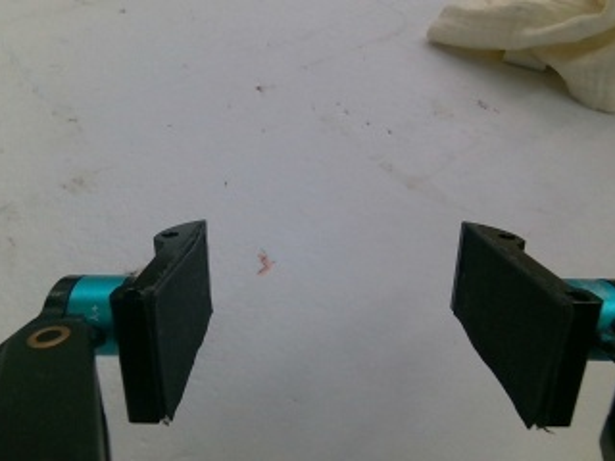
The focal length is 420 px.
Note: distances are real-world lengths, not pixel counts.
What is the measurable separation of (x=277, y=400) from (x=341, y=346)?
0.03 meters

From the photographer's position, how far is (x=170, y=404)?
77mm

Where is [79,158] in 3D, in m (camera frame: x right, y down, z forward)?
(-0.123, -0.039, 0.220)

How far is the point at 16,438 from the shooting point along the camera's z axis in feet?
0.16

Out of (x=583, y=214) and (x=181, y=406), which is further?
(x=583, y=214)

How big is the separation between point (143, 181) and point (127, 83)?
0.10m

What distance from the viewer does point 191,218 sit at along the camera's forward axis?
200mm

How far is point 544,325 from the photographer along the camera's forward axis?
7.4cm

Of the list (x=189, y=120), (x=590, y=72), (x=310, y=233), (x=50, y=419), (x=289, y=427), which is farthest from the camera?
(x=590, y=72)

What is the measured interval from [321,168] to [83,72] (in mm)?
178

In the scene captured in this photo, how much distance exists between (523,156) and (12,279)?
10.66 inches

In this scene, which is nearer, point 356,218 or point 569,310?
point 569,310

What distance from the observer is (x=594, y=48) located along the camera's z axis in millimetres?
271

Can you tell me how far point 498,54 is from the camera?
32.4 cm

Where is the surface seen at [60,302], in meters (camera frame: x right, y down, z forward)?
(-0.047, 0.014, 0.077)

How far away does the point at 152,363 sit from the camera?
2.87 inches

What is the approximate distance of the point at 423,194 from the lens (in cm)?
22.1
